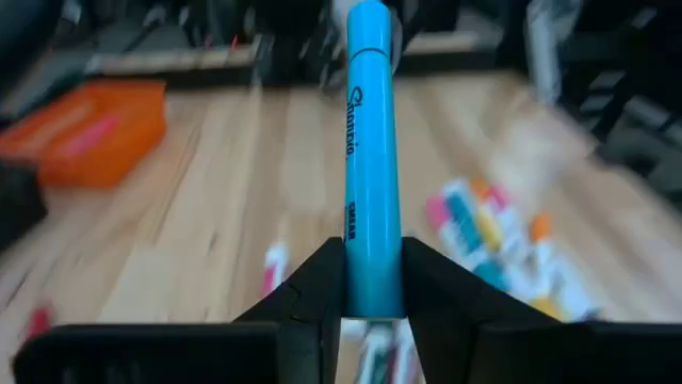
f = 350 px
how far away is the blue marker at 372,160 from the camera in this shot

4.3 inches

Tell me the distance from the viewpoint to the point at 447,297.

2.8 inches

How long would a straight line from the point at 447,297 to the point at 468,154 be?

14.1 inches

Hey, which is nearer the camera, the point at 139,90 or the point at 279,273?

The point at 279,273

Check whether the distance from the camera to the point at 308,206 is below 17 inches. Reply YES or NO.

YES

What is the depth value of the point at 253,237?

12.4 inches

